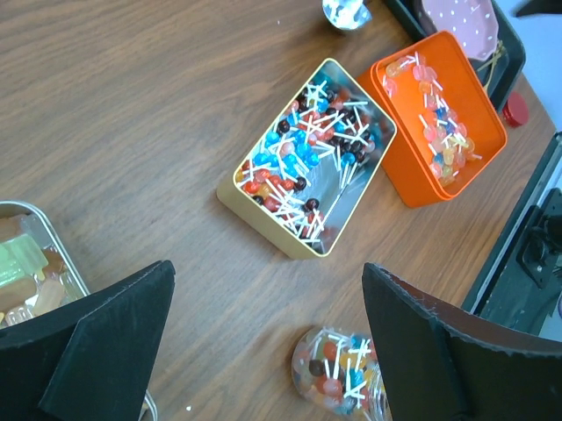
From this vantage point, how far off is the spot at (124,135)? Use centimeters. Use a full sentence.
The photo places the spot at (124,135) at a depth of 30.2 centimetres.

So how far away from us is the spot at (537,74) in this picture? Use centimeters. Use a full sentence.
In camera coordinates, the spot at (537,74) has a depth of 68.7 centimetres.

What's the distance to the spot at (530,324) from the camera position? Use centimeters. Use a full sentence.
Seen from the camera, the spot at (530,324) lies at a depth of 51.0 centimetres.

So how far away from us is the spot at (374,385) in this picture? Use centimeters. Use a full sentence.
The spot at (374,385) lies at roughly 27.6 centimetres from the camera.

Camera-wise, the spot at (224,276) or the spot at (342,284), which is closer? Use a full sentence.
Measured from the camera, the closer of the spot at (224,276) and the spot at (342,284) is the spot at (224,276).

From the camera, how far is the spot at (211,24)? Use centimeters. Use a full sentence.
From the lens, the spot at (211,24) is about 36.2 centimetres away.

How far apart, point to point, are the spot at (530,324) and the spot at (537,74)? Use centimeters. Use a full sentence.
As the crow flies, the spot at (530,324) to the spot at (537,74) is 50.4 centimetres.

